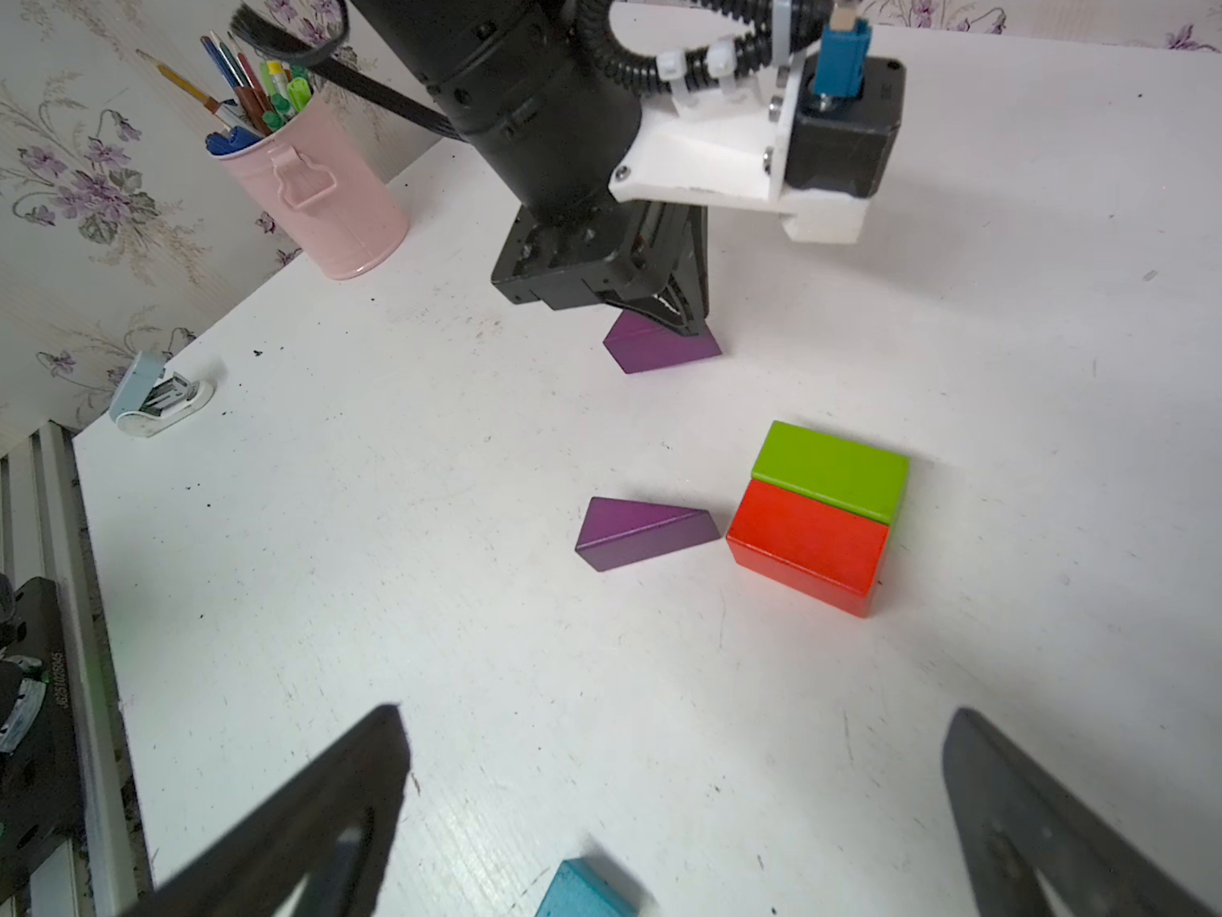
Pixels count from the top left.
Query: Guess the length of the green block.
a) 0.092 m b) 0.039 m c) 0.059 m d) 0.141 m
Result: c
Query: Guess how far the green block is from the lens.
a) 0.234 m b) 0.371 m
Result: a
Query: What does the green block measure across? [m]
Result: 0.028 m
